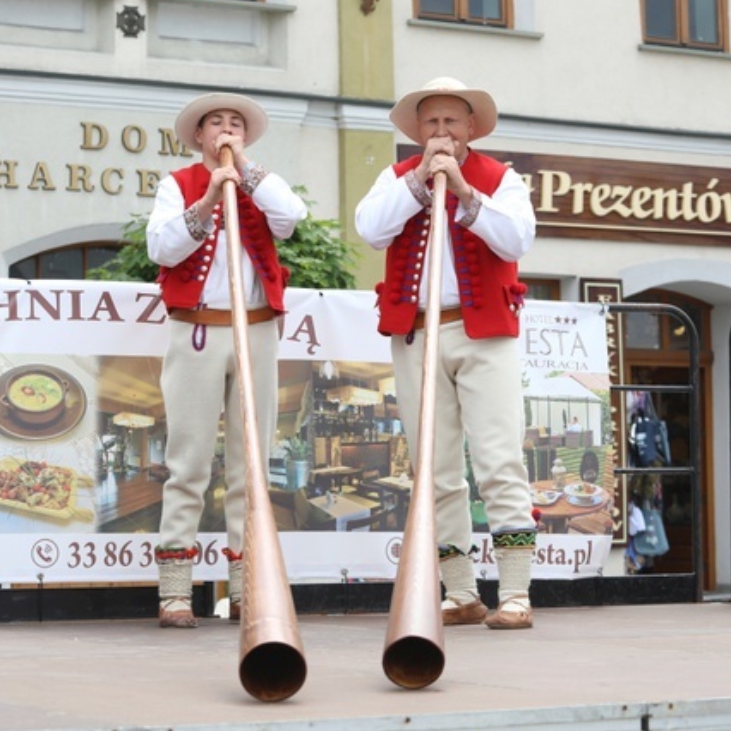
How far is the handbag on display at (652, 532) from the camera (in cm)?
1436.7
